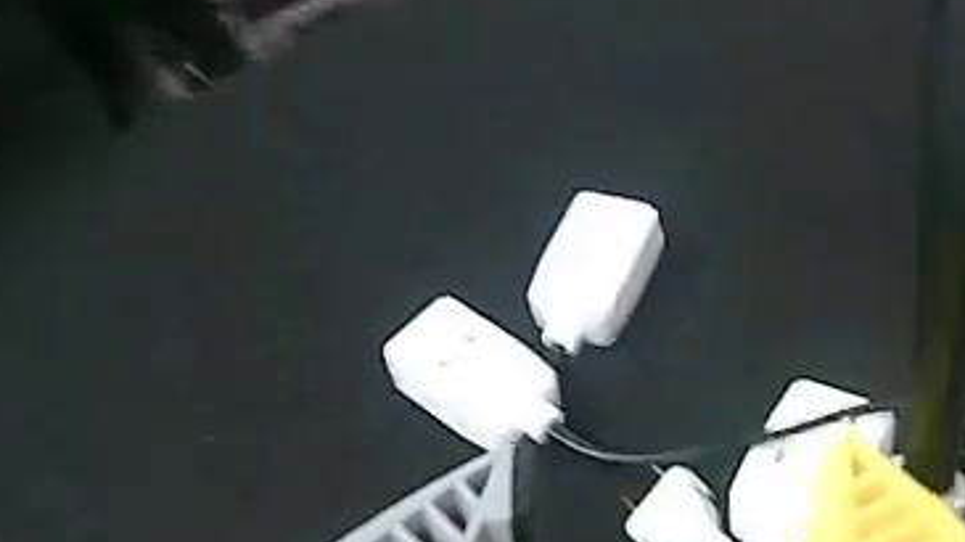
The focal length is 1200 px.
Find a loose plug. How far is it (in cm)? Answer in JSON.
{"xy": [683, 524], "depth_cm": 32.0}
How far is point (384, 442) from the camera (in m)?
0.360
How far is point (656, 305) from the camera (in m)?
0.379
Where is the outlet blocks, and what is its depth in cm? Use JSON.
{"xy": [463, 368], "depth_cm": 35.5}
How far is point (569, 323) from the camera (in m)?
0.371
